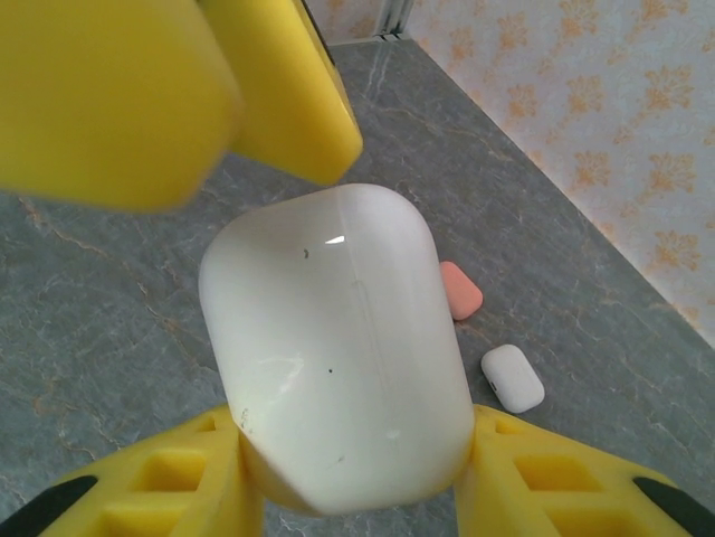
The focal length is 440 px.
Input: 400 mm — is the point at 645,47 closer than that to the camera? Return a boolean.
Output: False
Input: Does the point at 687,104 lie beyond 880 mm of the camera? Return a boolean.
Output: False
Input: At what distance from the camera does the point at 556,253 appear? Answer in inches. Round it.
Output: 21 in
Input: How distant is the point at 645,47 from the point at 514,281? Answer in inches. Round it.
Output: 12 in
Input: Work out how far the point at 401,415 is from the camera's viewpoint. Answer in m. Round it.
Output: 0.07 m
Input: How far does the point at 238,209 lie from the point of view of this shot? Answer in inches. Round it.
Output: 17 in
